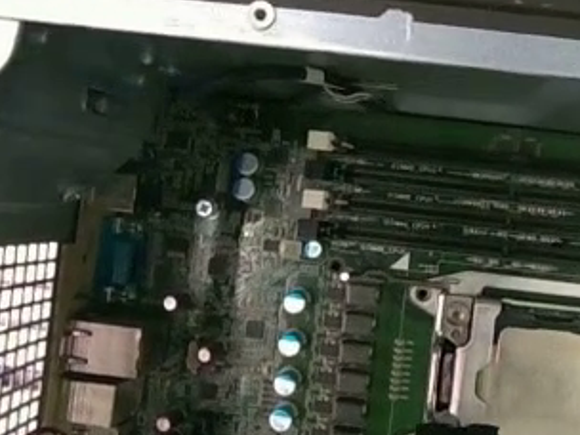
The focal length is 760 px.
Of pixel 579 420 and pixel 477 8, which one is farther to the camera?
pixel 579 420

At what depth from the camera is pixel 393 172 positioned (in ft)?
0.883

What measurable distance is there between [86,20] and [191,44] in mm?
18

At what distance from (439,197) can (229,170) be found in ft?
0.251

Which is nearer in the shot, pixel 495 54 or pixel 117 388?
pixel 495 54

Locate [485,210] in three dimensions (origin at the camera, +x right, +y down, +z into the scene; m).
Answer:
(0.069, -0.002, 0.264)

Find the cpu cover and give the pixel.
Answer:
(548,306)

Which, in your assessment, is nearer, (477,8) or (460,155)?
(477,8)

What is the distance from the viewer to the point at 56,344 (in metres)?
0.259

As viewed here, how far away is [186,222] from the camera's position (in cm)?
28.4

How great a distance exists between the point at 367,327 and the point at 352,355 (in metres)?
0.011

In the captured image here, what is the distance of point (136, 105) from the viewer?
0.225 meters

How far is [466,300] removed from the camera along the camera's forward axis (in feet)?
0.859

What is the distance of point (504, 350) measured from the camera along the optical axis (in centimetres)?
25.8

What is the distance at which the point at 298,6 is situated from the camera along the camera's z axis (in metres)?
0.126

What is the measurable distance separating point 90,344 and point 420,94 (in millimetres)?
136

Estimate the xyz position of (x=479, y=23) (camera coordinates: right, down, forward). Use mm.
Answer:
(31, -32, 121)

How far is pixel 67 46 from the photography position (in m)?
0.178
